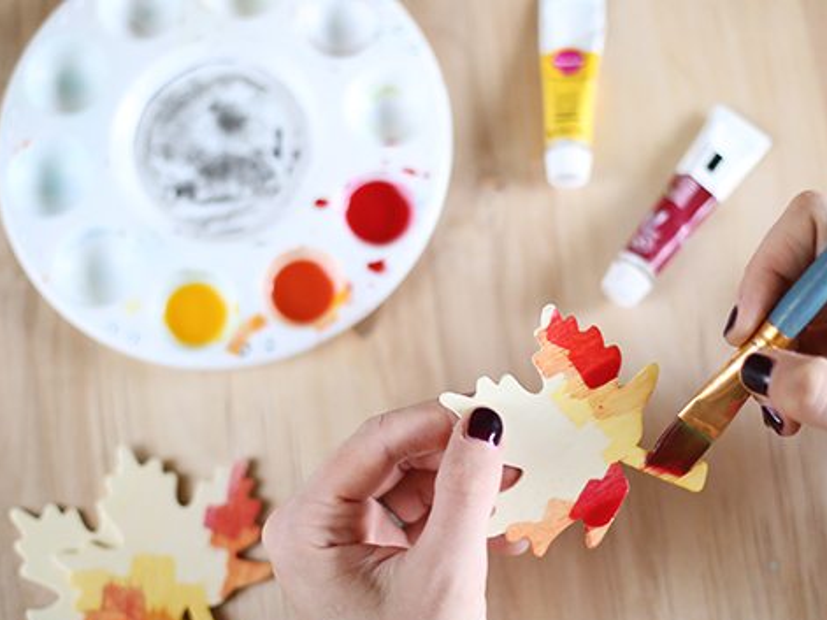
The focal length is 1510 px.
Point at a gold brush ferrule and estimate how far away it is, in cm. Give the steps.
Location: (729, 387)
Opposite edges: (696, 429), (775, 327)
Size in pixels = √((775 - 696)² + (429 - 327)²) = 129 px
Actual size ≈ 3.9 cm
Distance from the camera = focal length × actual size / size in pixels = 1510 × 3.9 / 129 = 45.7 cm
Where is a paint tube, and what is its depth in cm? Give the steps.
Location: (687, 202)
Opposite edges: (611, 299), (748, 122)
Size in pixels = √((748 - 611)² + (299 - 122)²) = 224 px
Actual size ≈ 7.3 cm
Distance from the camera = focal length × actual size / size in pixels = 1510 × 7.3 / 224 = 49.2 cm
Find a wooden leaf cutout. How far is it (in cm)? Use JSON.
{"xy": [139, 568], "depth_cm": 50.8}
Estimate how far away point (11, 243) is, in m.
0.526
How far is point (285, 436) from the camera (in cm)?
51.1
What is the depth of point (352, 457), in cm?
45.0
